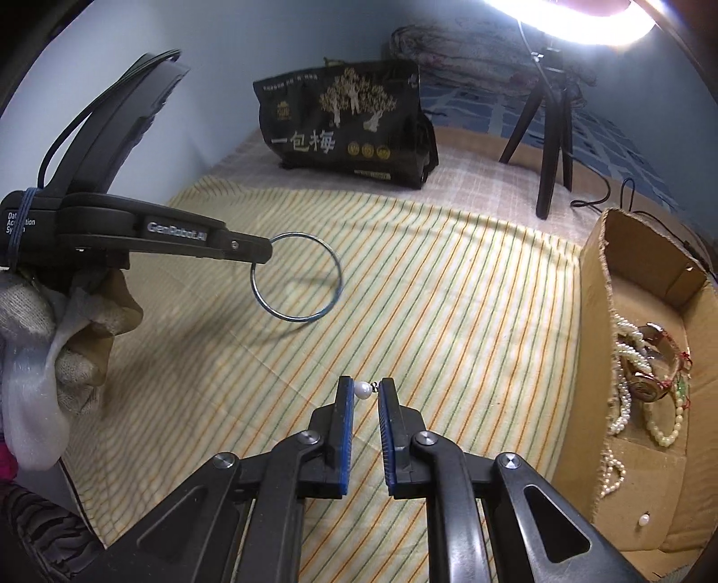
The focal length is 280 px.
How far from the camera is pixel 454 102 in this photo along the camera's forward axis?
0.549 m

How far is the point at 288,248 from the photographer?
0.820 ft

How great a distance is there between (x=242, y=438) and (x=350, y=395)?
104mm

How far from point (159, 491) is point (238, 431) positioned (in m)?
0.098

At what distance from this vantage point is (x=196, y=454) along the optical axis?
154 millimetres

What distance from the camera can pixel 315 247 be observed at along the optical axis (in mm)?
244

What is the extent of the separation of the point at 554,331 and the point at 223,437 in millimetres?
248

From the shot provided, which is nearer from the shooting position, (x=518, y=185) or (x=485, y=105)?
(x=518, y=185)

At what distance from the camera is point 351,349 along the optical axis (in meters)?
0.185

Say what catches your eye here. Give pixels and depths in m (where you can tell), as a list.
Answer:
- small white pearl earring (363, 389): 0.130 m
- watch (648, 381)
- cardboard box (601, 314)
- thin bluish metal bangle (296, 276)

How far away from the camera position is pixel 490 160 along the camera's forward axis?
12.40 inches

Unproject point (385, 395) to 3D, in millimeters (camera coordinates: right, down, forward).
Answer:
(10, 33, 107)

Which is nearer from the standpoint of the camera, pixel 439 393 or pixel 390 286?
pixel 439 393

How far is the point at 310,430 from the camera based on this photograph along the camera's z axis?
8.2cm

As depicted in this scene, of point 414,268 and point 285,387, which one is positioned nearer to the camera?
point 285,387

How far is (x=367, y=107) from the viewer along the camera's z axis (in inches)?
9.21

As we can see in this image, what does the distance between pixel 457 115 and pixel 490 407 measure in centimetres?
59.6

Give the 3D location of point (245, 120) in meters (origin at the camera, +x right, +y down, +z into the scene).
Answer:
(-0.243, -0.402, 0.440)
